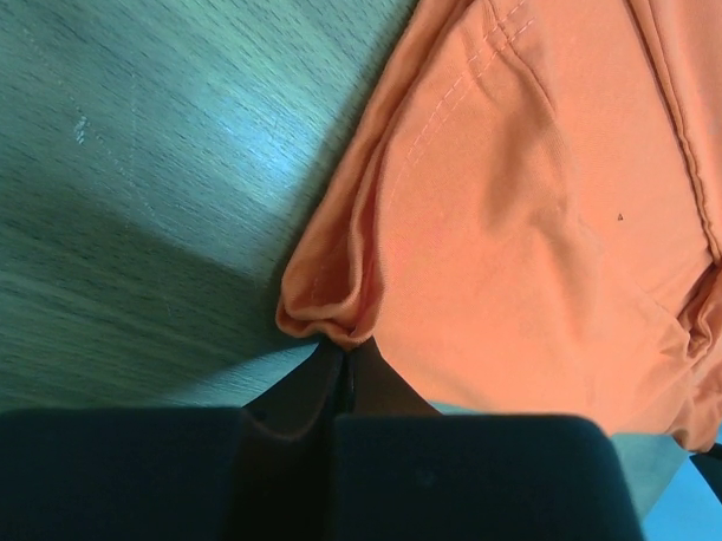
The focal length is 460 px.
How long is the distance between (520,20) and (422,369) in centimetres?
12.2

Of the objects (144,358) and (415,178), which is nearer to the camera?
(144,358)

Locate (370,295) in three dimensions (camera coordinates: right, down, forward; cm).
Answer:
(0.3, 0.7, 13.1)

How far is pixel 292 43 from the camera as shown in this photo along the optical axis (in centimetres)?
10.6

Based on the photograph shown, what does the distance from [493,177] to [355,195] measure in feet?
0.18

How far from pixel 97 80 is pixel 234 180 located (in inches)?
1.34

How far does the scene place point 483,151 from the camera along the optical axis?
0.15 meters

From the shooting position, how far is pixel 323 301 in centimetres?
13.3

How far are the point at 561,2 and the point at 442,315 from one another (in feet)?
0.37

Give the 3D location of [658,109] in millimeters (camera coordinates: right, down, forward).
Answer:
(137, -74, 208)

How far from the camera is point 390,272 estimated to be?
148mm

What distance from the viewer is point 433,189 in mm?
145

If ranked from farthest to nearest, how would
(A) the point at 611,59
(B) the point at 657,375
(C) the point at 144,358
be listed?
(B) the point at 657,375 → (A) the point at 611,59 → (C) the point at 144,358

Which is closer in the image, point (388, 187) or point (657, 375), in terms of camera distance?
point (388, 187)

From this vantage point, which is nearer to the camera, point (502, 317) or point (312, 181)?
point (312, 181)

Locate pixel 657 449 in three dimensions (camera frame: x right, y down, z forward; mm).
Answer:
(353, 213, 536)

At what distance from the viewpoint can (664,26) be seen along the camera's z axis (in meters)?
0.17

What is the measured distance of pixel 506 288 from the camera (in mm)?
189

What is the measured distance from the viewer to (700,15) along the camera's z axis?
0.607 ft

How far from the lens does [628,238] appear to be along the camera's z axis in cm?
24.4

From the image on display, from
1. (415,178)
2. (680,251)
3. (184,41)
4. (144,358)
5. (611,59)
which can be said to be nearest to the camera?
(184,41)

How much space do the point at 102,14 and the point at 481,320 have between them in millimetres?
158

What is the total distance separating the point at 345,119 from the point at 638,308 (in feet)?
0.82
